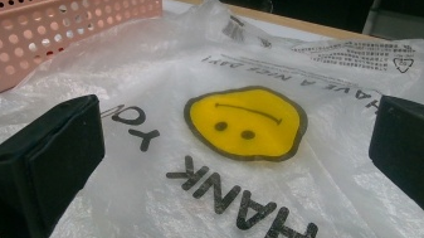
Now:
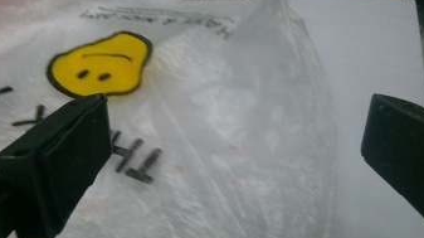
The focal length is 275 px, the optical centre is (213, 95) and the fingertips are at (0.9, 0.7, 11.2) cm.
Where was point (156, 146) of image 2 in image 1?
[333, 236]
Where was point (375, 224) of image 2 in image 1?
out of view
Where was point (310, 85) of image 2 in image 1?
out of view
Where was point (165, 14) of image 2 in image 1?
[299, 74]
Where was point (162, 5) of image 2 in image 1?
[292, 63]
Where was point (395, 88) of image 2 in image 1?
out of view
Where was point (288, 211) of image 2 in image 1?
out of view
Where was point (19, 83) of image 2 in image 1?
[163, 127]
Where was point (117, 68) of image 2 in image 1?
[261, 127]
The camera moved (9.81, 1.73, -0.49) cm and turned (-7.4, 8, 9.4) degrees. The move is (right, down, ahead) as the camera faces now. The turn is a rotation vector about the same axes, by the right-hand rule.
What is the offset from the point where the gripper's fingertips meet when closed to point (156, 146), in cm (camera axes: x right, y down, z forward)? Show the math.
In image 1: (333, 236)
Lens distortion: small
Corrected for the turn = (333, 236) rotated by (7.4, -8, -9.4) degrees = (301, 172)
Disparity in x = 301 - 156 = 145 px
Pixels from centre = 301 - 213 = 88 px
Depth = (focal length × move right - pixels from centre × move ahead) / disparity = (275 × 9.81 - 88 × (-0.49)) / 145 = (2697.75 - (-43.12)) / 145 = 2740.87 / 145 = 18.9 cm
Right of the camera = (x - centre x) × depth / focal length = (156 - 213) × 18.9 / 275 = -3.9 cm
Down from the camera = (y - centre y) × depth / focal length = (146 - 95) × 18.9 / 275 = 3.5 cm
From the fingertips = (right, down, depth) - fingertips = (-3.9, 3.5, 18.9) - (0.9, 0.7, 11.2) = (-4.8, 2.8, 7.7) cm
Between the fingers? no
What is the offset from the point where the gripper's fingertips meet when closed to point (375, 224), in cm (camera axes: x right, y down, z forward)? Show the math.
In image 1: out of view, so can't triangulate
Depth ≈ 14.9 cm
Right of the camera ≈ 8.9 cm
Down from the camera ≈ 7.1 cm
From the fingertips = (right, down, depth) - fingertips = (8.9, 7.1, 14.9) - (0.9, 0.7, 11.2) = (8.0, 6.4, 3.7) cm
Between the fingers? no
